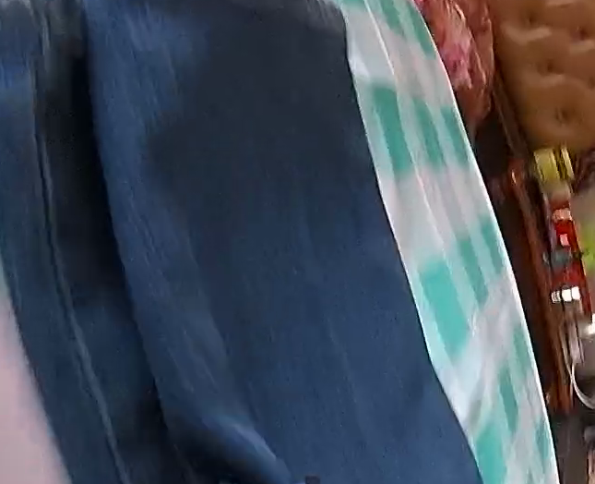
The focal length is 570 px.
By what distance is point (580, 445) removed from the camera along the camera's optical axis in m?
1.156

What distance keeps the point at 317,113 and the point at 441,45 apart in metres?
0.751

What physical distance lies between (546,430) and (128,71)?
0.639 meters

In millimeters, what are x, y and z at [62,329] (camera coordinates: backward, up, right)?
(-99, -15, -44)

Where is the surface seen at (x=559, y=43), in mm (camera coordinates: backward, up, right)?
(-1315, 543, 672)

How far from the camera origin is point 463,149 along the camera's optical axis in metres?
0.562

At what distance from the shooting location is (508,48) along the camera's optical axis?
1.375m

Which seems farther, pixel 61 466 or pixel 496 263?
pixel 496 263

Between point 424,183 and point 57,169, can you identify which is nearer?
point 57,169

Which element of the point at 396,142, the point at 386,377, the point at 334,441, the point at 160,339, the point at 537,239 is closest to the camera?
the point at 160,339

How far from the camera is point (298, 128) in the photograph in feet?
0.593

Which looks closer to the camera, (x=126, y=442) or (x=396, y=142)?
(x=126, y=442)

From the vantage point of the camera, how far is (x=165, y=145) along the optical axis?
0.399 feet

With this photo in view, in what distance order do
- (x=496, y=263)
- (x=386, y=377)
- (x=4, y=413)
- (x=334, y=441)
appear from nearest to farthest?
(x=4, y=413) < (x=334, y=441) < (x=386, y=377) < (x=496, y=263)

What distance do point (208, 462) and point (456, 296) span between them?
289mm

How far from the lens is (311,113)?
18.8 centimetres

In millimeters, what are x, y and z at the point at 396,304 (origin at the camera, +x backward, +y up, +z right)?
(-223, -24, 39)

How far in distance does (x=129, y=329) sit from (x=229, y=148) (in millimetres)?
57

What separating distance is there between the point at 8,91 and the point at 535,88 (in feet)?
4.892

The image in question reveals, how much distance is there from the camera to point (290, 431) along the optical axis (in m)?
0.152

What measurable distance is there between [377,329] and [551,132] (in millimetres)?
1375

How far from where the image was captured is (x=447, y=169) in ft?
1.512

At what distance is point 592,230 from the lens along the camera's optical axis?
1.413 m
